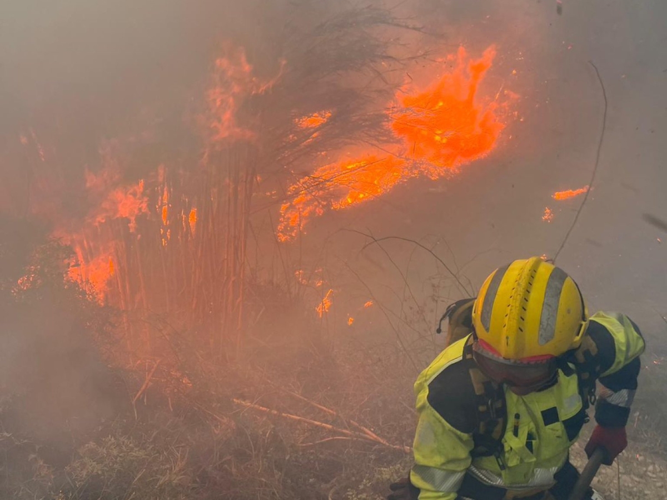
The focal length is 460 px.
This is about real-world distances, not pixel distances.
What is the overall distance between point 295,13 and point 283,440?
486 centimetres

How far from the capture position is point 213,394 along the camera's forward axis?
4434 millimetres

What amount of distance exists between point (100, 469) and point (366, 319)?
4.57m

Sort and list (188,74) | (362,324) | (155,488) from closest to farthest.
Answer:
(155,488) → (188,74) → (362,324)

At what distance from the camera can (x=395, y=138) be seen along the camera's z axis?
21.8 ft

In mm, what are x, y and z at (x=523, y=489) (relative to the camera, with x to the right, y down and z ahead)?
(762, 960, 1850)

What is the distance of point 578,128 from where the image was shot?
1009 centimetres

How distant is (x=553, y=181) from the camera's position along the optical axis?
10562 millimetres

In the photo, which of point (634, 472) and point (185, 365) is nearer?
point (634, 472)

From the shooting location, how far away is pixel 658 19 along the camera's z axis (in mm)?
9805

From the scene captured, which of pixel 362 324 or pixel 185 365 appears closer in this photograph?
pixel 185 365

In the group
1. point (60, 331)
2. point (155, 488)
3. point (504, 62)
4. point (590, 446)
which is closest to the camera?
point (590, 446)

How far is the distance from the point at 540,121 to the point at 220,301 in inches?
312

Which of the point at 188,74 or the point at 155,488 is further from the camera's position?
the point at 188,74

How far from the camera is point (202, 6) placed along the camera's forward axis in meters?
5.59

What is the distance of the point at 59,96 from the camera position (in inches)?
208

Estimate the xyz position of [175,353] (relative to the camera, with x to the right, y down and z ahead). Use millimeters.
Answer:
(-1615, 1063, 4734)

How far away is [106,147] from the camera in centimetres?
536

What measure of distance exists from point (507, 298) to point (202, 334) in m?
4.27

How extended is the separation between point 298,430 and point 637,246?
10553mm

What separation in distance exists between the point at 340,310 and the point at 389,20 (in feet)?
13.8

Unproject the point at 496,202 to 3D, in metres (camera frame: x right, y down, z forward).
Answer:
(3.65, -1.06, 10.34)

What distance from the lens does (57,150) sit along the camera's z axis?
530cm
